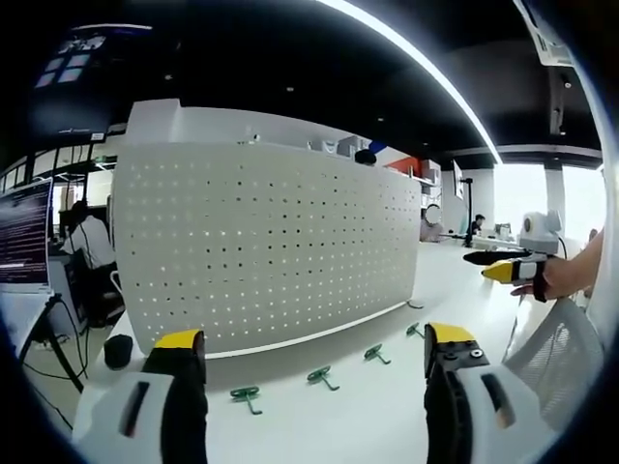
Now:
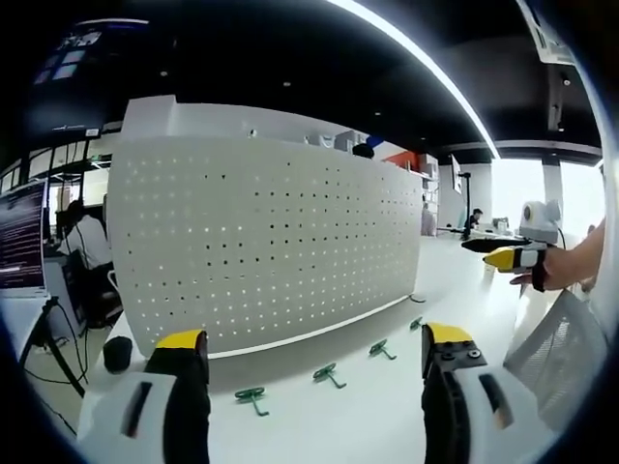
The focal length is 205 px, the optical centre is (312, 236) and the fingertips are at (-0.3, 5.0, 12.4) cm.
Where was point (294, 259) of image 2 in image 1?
[291, 264]
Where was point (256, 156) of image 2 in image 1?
[258, 161]
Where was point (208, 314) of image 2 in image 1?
[207, 315]
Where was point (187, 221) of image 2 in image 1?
[188, 225]
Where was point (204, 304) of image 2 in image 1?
[203, 304]
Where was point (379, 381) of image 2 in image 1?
[374, 384]
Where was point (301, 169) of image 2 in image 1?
[302, 175]
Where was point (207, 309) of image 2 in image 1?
[206, 310]
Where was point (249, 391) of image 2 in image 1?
[244, 390]
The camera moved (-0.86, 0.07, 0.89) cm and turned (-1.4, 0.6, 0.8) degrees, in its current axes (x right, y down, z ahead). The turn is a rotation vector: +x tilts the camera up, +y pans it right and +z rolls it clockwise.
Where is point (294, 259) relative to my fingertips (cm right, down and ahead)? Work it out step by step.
Match in image 1: (291, 264)
Lens distortion: small
With the camera's turn undone = (291, 264) rotated by (1.4, -0.6, -0.8) degrees = (289, 259)
Shift in x = 289 - 294 = -5 px, too small to triangulate
Depth by eye: about 35.2 cm
Right of the camera = (x - centre x) * depth / focal length = (294 - 312) * 35.2 / 205 = -3.1 cm
Down from the camera = (y - centre y) * depth / focal length = (259 - 236) * 35.2 / 205 = 3.9 cm
From the fingertips = (right, down, depth) - fingertips = (-3.1, 3.9, 35.2) - (-0.3, 5.0, 12.4) = (-2.8, -1.1, 22.8) cm
Between the fingers? no
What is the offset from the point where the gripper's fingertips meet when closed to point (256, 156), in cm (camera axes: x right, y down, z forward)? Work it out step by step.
Match in image 1: (258, 161)
Lens distortion: small
With the camera's turn undone = (258, 161) rotated by (1.4, -0.6, -0.8) degrees = (254, 156)
Shift in x = 254 - 256 = -2 px, too small to triangulate
Depth by eye: about 29.3 cm
Right of the camera: about -8.6 cm
Down from the camera: about -12.5 cm
From the fingertips = (right, down, depth) - fingertips = (-8.6, -12.5, 29.3) - (-0.3, 5.0, 12.4) = (-8.3, -17.5, 16.9) cm
Between the fingers? no
